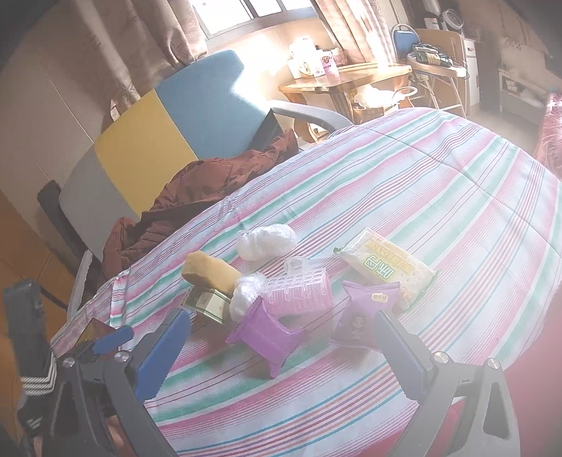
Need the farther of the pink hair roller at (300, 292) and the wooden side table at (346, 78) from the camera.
The wooden side table

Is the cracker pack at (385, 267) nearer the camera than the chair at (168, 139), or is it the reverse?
The cracker pack

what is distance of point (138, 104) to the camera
67.3 centimeters

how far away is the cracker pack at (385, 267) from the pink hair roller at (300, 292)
8.6 centimeters

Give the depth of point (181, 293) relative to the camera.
29.6 centimeters

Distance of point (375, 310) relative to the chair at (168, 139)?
92.0 centimeters

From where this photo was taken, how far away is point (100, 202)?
75.3 centimeters

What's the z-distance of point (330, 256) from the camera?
24.7 centimeters

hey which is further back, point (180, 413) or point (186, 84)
Point (186, 84)

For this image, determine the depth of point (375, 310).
15.9 centimeters

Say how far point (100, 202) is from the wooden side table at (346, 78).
119.8 centimeters

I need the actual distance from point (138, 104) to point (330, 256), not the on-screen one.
97.3 centimeters

